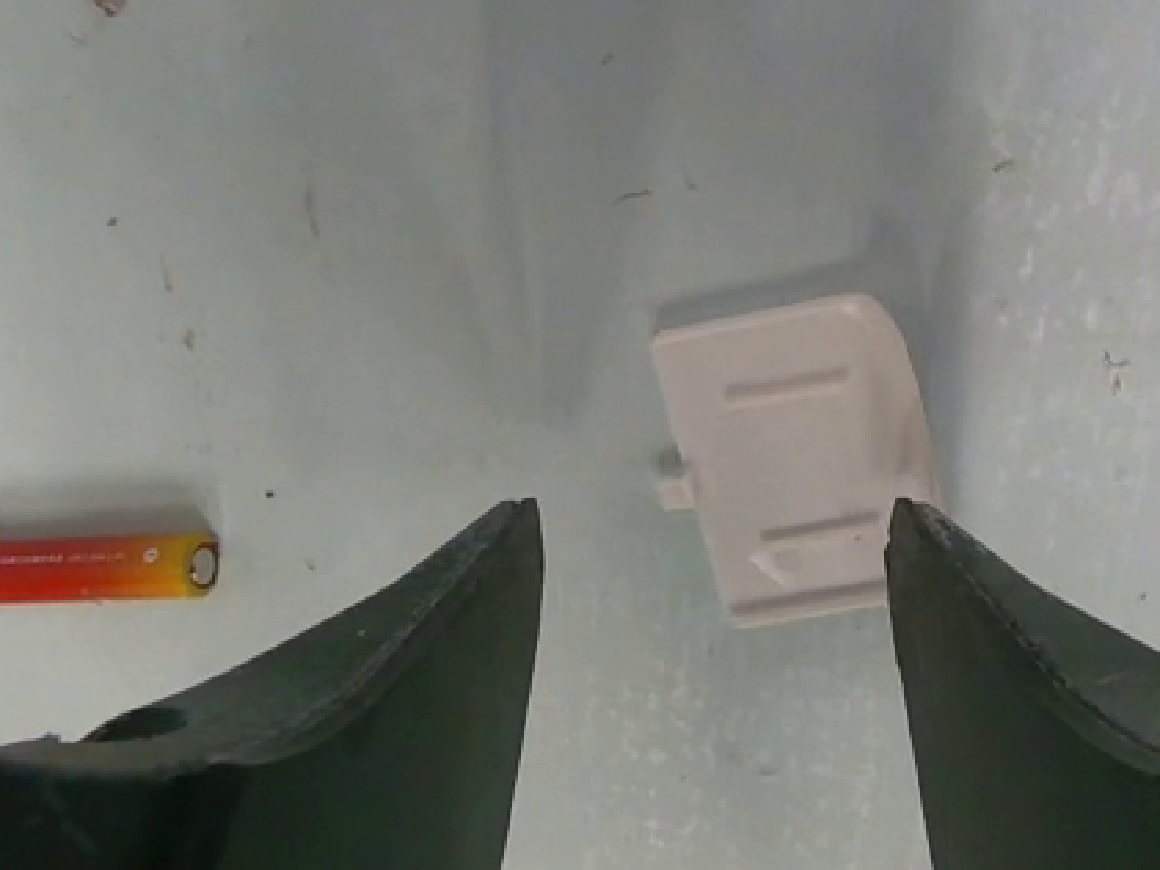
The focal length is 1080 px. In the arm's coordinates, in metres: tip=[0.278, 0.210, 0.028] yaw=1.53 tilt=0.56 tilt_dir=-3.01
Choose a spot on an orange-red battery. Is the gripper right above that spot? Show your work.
Orange-red battery: pixel (141, 563)
Going straight down, the gripper lands at: (722, 488)
Error right in the picture: about -0.090 m
Error up in the picture: about -0.012 m
Picture right, in the arm's axes = (cos(yaw), sin(yaw)) = (cos(1.53), sin(1.53)) = (0.041, 0.999)
Picture up, in the arm's axes = (-sin(yaw), cos(yaw)) = (-0.999, 0.041)
Move = error right * picture right + error up * picture up = -0.090 * (0.041, 0.999) + (-0.012) * (-0.999, 0.041) = (0.008, -0.090) m
Goal = tip + move = (0.278, 0.210) + (0.008, -0.090) = (0.286, 0.120) m
Length of the move = sqrt(0.008^2 + (-0.090)^2) = 0.090 m
Lined up (within 0.02 m)? 0.090 >= 0.02, so no
